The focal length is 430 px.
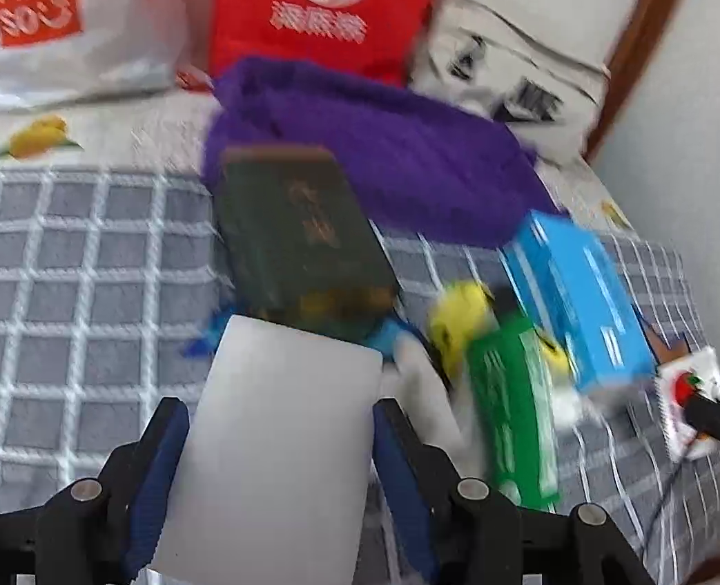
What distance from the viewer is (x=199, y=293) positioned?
0.810 ft

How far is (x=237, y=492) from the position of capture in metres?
0.10

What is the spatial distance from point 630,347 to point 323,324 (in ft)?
0.79

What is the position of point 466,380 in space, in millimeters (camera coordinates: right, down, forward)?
(57, 45, 217)

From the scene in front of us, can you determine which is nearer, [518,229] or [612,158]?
[518,229]

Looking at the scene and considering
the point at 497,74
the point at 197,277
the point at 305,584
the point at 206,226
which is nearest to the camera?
the point at 305,584

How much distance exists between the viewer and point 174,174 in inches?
11.26

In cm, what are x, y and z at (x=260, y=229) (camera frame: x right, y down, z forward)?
(-5.2, -3.3, 21.8)

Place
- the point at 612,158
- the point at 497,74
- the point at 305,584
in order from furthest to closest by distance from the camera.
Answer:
the point at 612,158
the point at 497,74
the point at 305,584

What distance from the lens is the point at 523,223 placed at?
35.5 centimetres

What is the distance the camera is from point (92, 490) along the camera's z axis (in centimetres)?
6.2

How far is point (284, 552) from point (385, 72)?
48.6 centimetres

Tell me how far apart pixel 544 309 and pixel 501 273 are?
0.06 meters

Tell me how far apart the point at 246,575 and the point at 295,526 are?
18 millimetres

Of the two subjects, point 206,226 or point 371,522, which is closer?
point 371,522

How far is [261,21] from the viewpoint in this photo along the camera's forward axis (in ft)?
1.24

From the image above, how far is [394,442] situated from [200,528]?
53 mm

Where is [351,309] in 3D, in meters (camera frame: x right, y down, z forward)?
(-0.005, 0.009, 0.229)

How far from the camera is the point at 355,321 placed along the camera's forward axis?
24.1 cm

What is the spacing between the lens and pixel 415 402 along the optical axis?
0.19 m

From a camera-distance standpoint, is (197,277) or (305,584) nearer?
(305,584)

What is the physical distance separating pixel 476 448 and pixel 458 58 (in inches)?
17.60

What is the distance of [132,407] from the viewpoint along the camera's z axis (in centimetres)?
19.2
